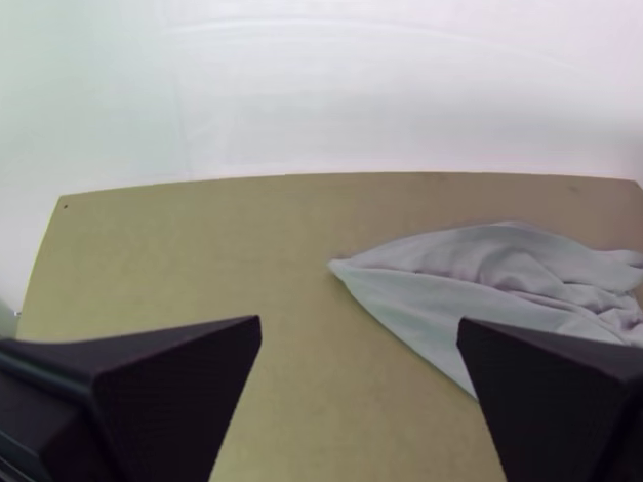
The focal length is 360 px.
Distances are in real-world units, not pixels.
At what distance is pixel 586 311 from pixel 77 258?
2.130 ft

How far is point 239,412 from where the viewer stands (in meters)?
0.298

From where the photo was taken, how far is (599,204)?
0.534 metres

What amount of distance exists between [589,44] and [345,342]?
0.590m

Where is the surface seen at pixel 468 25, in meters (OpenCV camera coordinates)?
(0.184, -0.284, 0.371)

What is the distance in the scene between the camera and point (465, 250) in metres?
0.437

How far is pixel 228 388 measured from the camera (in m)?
0.085

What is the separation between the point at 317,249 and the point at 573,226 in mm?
433

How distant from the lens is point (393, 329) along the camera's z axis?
363 mm

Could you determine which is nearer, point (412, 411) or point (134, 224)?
point (412, 411)

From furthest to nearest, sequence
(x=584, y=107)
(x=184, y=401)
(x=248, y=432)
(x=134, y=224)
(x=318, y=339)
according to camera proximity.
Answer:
(x=584, y=107) > (x=134, y=224) > (x=318, y=339) > (x=248, y=432) > (x=184, y=401)

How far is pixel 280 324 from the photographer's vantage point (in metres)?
0.359

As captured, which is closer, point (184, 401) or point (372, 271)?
point (184, 401)

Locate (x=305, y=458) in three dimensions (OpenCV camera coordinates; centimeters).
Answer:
(-2.0, 19.5, 27.5)

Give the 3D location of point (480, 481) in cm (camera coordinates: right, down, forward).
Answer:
(14.5, 23.5, 25.8)

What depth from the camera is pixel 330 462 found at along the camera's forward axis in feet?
0.899

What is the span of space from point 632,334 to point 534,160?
1.283 feet

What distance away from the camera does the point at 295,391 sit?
316mm

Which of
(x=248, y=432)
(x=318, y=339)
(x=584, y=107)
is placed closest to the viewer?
(x=248, y=432)

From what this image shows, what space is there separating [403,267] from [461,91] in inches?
10.74

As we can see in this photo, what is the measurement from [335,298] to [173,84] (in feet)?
1.064

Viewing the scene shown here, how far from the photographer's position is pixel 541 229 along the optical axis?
1.549ft

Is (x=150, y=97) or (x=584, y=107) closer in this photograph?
(x=150, y=97)
